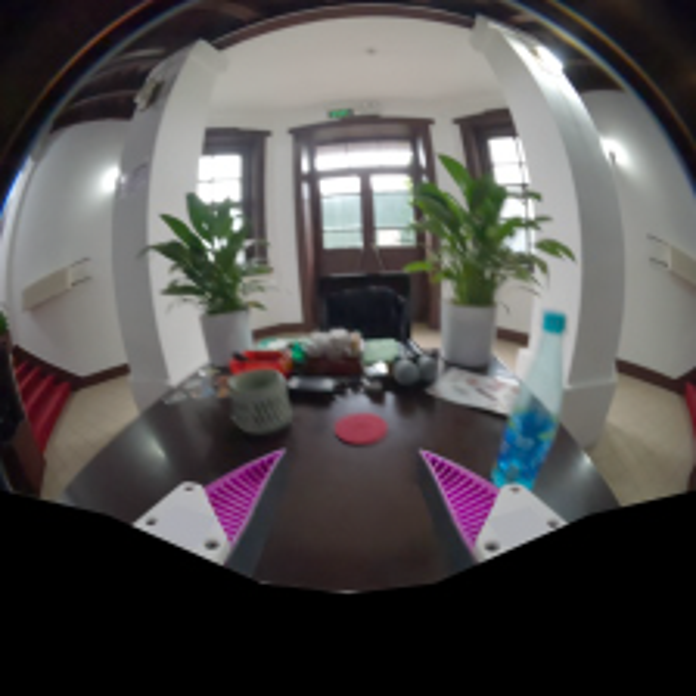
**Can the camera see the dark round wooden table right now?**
yep

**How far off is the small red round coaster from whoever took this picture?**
Approximately 0.44 metres.

